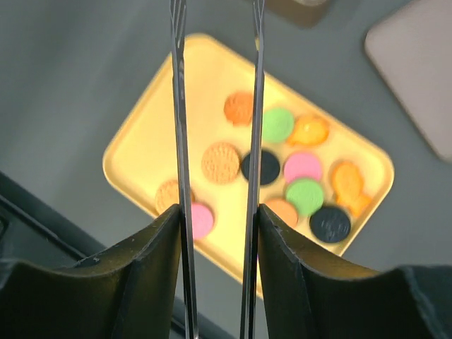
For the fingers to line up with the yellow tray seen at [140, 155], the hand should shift 106 millimetres left.
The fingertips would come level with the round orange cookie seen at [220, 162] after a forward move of 144 millimetres.
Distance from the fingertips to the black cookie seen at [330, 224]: 213 millimetres.
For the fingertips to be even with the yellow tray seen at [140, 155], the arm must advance 166 millimetres.
